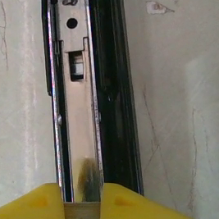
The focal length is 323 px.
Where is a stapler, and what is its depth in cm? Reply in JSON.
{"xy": [76, 75], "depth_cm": 11.1}
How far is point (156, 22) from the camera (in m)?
0.13
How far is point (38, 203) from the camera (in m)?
0.08
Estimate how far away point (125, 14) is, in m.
0.14
